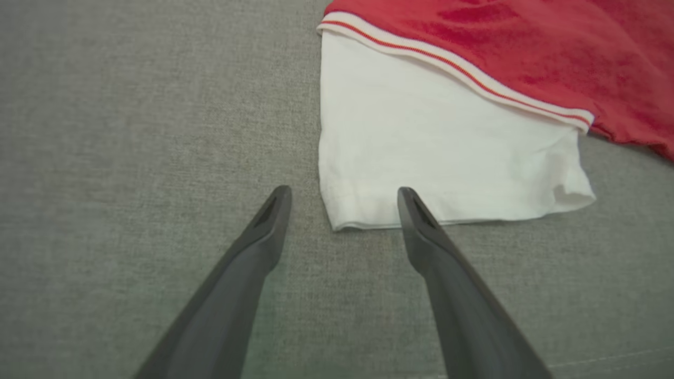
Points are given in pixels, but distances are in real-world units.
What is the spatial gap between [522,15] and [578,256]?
13.8cm

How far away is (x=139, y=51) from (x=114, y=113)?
0.136 feet

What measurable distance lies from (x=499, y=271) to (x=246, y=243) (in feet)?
0.35

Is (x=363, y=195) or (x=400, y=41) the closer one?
(x=363, y=195)

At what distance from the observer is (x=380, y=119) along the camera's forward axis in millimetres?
127

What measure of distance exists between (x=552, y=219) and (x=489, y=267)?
0.150 ft

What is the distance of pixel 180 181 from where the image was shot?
0.338ft

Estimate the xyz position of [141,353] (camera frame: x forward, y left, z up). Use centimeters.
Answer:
(8.1, 6.5, -5.7)

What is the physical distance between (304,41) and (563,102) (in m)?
0.15

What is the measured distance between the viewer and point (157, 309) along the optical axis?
0.09 metres

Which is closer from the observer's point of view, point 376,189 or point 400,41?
point 376,189

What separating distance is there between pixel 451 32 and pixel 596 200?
126 millimetres

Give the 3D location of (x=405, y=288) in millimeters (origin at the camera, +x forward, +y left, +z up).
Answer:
(102, -27, -43)

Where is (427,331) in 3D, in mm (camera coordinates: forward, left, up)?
(98, -35, -58)

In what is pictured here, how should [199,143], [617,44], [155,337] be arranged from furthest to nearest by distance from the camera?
[617,44]
[199,143]
[155,337]

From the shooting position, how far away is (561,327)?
0.11 metres

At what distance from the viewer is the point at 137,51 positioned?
0.421 feet

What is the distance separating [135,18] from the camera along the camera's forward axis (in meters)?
0.14

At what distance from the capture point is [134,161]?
10.3 centimetres

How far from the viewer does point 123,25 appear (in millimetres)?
137

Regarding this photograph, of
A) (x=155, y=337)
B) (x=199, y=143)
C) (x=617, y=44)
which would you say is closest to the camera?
(x=155, y=337)

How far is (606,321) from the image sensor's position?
0.11 metres

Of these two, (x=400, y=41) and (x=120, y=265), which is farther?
(x=400, y=41)
